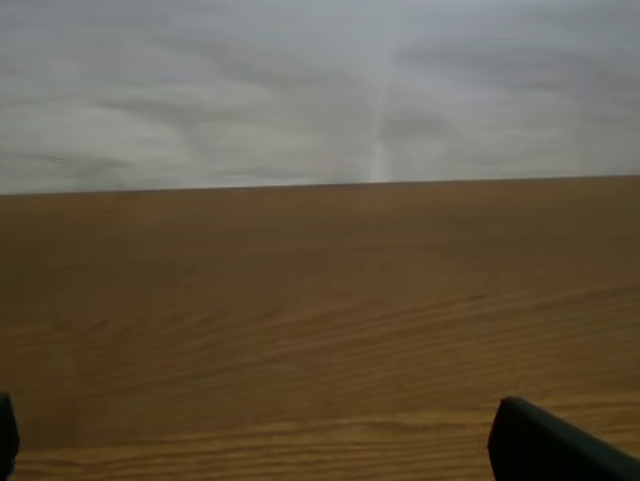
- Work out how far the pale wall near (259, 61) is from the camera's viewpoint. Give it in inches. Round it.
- ~23 inches
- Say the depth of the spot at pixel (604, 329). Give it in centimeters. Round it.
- ~44 centimeters
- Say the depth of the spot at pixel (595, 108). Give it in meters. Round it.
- ~0.73 meters
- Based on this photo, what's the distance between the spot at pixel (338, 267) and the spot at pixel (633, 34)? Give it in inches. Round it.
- ~20 inches
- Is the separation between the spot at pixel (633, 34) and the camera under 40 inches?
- yep
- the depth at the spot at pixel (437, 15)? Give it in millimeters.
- ~607 millimeters
